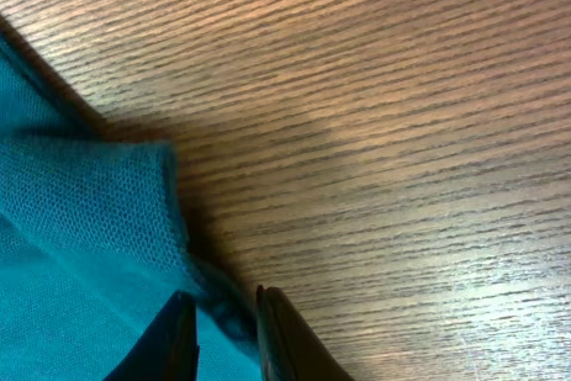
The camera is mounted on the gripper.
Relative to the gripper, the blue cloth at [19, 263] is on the left.
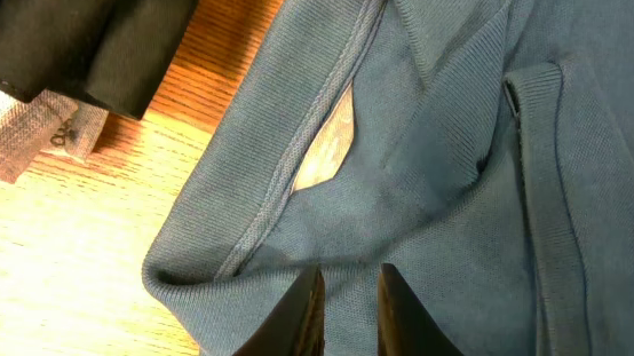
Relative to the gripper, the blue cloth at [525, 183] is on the right.
